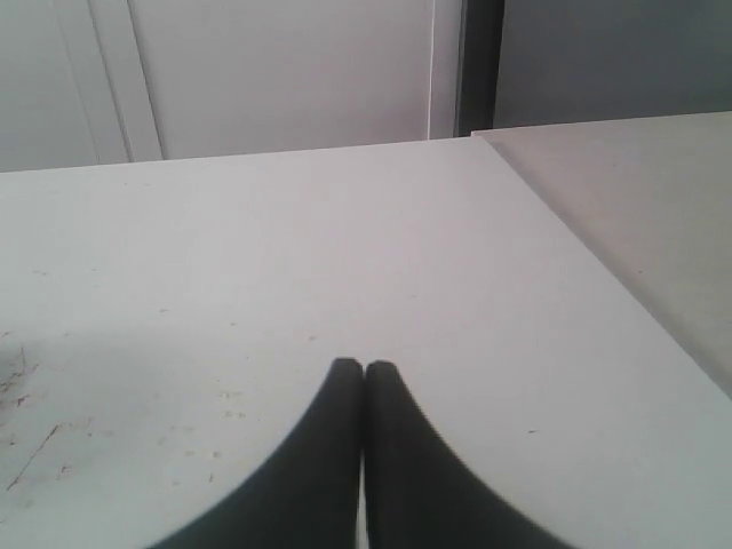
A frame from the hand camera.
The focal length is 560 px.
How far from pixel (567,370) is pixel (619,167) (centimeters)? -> Somewhere around 37.6 centimeters.
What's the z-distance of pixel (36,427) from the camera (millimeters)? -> Roughly 363 millimeters.
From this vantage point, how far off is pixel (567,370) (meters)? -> It's 0.383 meters away.
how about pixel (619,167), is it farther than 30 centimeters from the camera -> Yep
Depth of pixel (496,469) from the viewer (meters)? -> Roughly 0.318 meters from the viewpoint.
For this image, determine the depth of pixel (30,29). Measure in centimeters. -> The camera is 84.9 centimeters from pixel (30,29).
